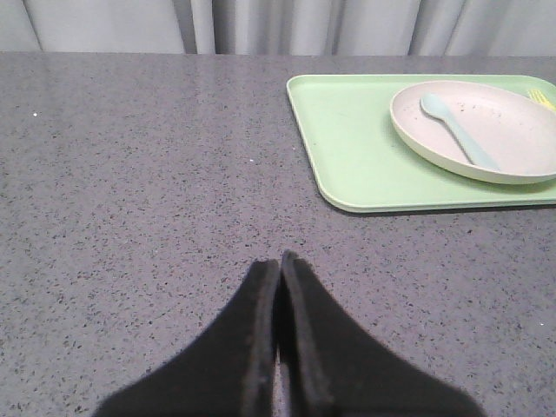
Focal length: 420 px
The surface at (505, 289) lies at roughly 12.7 inches from the camera.
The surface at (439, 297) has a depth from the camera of 12.3 inches.
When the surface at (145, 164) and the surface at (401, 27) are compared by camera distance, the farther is the surface at (401, 27).
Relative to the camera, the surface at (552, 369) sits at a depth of 10.8 inches.
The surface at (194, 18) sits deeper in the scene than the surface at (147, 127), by 5.3 inches.
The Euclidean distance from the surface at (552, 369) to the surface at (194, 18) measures 22.3 inches.
